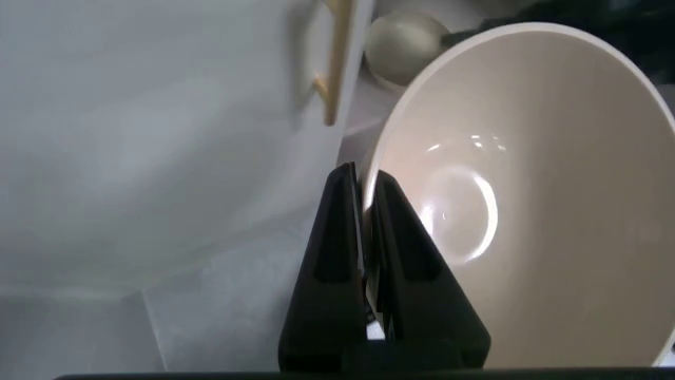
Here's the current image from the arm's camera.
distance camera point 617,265 about 0.155 m
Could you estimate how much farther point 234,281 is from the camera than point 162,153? about 0.531 m
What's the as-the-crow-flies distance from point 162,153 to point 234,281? about 0.591 m
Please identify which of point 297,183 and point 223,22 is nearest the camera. point 223,22
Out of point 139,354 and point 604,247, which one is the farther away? point 139,354
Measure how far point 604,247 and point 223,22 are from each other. about 0.229 m
